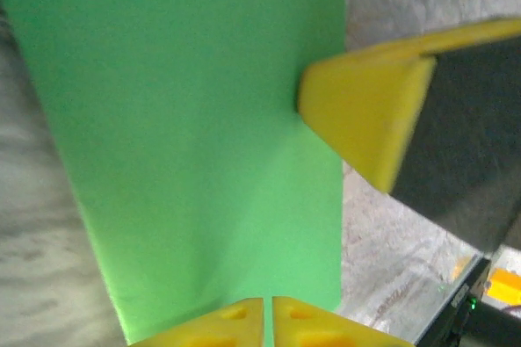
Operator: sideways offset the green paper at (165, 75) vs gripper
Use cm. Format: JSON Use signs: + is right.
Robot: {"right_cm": -2.3}
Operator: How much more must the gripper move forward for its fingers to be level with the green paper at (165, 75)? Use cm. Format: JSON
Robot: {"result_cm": 1.1}
